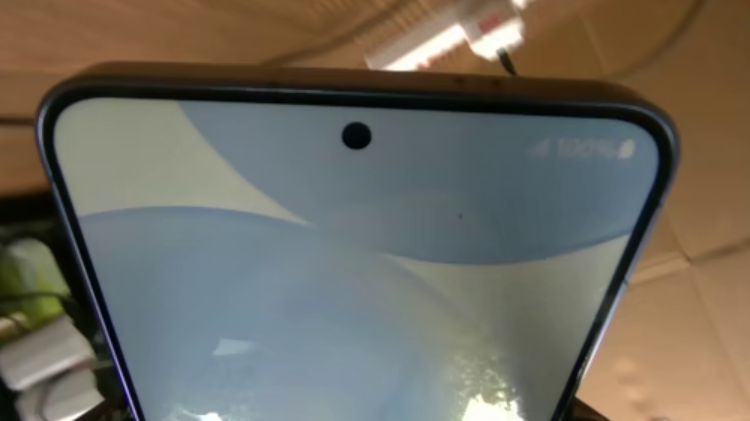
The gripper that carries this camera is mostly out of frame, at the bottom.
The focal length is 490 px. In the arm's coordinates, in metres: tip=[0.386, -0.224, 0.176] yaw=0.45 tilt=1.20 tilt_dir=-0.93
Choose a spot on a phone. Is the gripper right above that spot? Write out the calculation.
Phone: pixel (359, 232)
Going straight down, the gripper lands at: (350, 414)
Gap right in the image ≈ 0.017 m
Gap up in the image ≈ 0.029 m
Image right, in the arm's axes = (cos(yaw), sin(yaw)) = (cos(0.45), sin(0.45)) = (0.900, 0.435)
Image up, in the arm's axes = (-sin(yaw), cos(yaw)) = (-0.435, 0.900)
Move = gap right × image right + gap up × image up = 0.017 × (0.900, 0.435) + 0.029 × (-0.435, 0.900) = (0.003, 0.033) m
New position = tip + move = (0.386, -0.224) + (0.003, 0.033) = (0.389, -0.191) m
Length of the move = √(0.003² + 0.033²) = 0.033 m
Lined up (within 0.02 m)? 0.033 ≥ 0.02, so no
